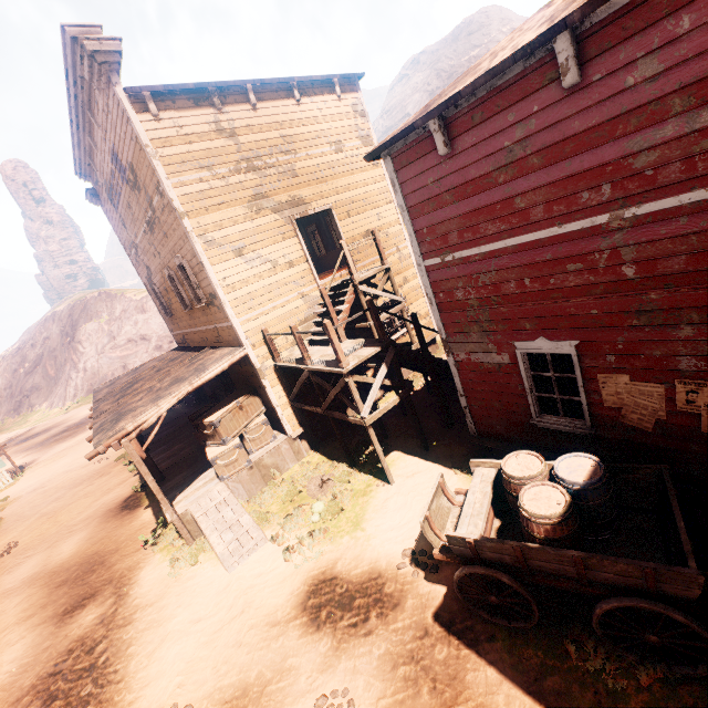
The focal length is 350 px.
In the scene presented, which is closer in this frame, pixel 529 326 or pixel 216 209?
pixel 529 326

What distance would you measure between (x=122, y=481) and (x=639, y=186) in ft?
64.1

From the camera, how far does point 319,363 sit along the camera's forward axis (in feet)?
30.2

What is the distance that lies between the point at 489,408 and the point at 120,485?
1615cm

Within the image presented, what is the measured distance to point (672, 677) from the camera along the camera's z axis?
4090 mm

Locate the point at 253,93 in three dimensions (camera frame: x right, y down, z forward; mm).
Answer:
(-3007, -7825, 10633)

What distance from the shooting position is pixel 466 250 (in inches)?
235

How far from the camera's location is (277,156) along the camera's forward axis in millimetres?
11094

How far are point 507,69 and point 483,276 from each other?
274 centimetres

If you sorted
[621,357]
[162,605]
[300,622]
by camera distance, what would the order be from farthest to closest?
[162,605] → [300,622] → [621,357]

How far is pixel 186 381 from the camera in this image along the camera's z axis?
10.2 metres

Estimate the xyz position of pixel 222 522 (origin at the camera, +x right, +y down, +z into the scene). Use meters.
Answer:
(-3.45, 4.45, 9.33)

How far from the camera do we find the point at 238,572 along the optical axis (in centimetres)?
822

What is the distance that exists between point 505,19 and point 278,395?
9466 cm

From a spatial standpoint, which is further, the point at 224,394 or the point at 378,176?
the point at 224,394

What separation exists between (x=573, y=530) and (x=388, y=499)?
15.6 ft

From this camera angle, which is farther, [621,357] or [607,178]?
[621,357]

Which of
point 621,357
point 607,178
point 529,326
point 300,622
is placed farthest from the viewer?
point 300,622

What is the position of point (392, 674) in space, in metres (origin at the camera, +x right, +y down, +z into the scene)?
(0.56, 4.74, 5.23)

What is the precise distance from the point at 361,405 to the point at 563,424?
4.13 meters

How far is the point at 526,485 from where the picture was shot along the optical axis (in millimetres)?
5070

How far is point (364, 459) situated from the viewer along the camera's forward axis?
1030cm

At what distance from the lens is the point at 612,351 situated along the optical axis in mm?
5016
